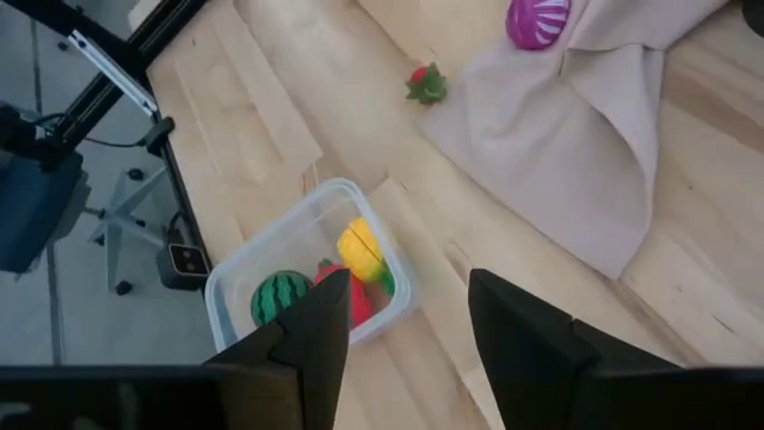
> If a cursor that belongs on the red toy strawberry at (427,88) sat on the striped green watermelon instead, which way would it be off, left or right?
left
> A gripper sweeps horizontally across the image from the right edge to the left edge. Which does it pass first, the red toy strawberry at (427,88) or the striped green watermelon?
the red toy strawberry
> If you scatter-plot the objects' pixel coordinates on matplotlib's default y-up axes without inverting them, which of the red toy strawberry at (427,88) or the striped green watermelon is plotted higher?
the striped green watermelon
